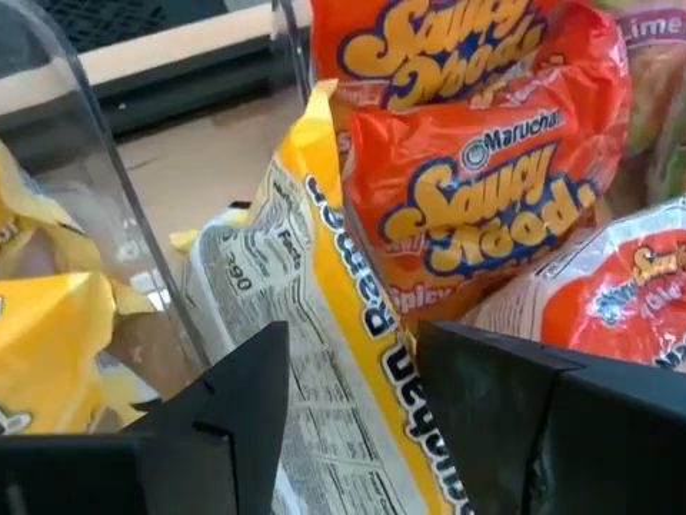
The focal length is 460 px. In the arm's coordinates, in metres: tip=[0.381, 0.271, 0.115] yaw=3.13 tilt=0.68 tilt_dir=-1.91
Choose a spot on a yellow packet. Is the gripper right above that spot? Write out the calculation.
Yellow packet: at (335, 329)
Spot straight below the gripper: (353, 342)
Error right in the picture ~ -0.004 m
Error up in the picture ~ 0.003 m
Picture right, in the arm's axes = (cos(yaw), sin(yaw)) = (cos(3.13), sin(3.13)) = (-1.000, 0.012)
Picture up, in the arm's axes = (-sin(yaw), cos(yaw)) = (-0.012, -1.000)
Move = error right * picture right + error up * picture up = -0.004 * (-1.000, 0.012) + 0.003 * (-0.012, -1.000) = (0.004, -0.003) m
Goal = tip + move = (0.381, 0.271) + (0.004, -0.003) = (0.385, 0.268) m
Distance to move = sqrt(0.004**2 + (-0.003)**2) = 0.005 m
Lined up (within 0.02 m)? 0.005 < 0.02, so yes
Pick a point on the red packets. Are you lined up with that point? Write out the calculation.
Red packets: at (493, 215)
Spot straight below the gripper: (353, 342)
Error right in the picture ~ 0.068 m
Error up in the picture ~ 0.053 m
Picture right, in the arm's axes = (cos(yaw), sin(yaw)) = (cos(3.13), sin(3.13)) = (-1.000, 0.012)
Picture up, in the arm's axes = (-sin(yaw), cos(yaw)) = (-0.012, -1.000)
Move = error right * picture right + error up * picture up = 0.068 * (-1.000, 0.012) + 0.053 * (-0.012, -1.000) = (-0.069, -0.052) m
Goal = tip + move = (0.381, 0.271) + (-0.069, -0.052) = (0.312, 0.219) m
Distance to move = sqrt((-0.069)**2 + (-0.052)**2) = 0.086 m
Lined up (within 0.02 m)? 0.086 >= 0.02, so no
